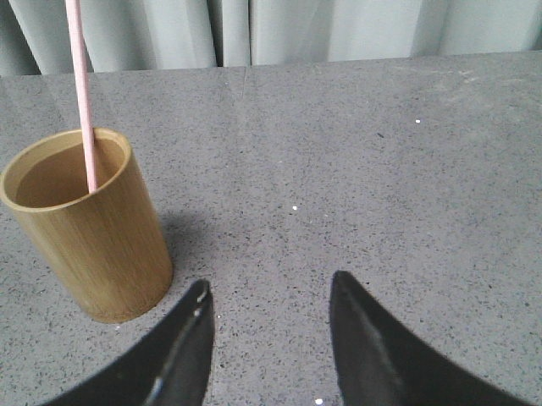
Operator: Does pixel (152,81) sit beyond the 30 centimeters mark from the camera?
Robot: Yep
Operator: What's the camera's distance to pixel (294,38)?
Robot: 61.3 centimeters
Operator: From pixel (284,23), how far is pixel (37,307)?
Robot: 46.6 centimeters
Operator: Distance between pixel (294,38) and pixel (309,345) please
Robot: 45.7 centimeters
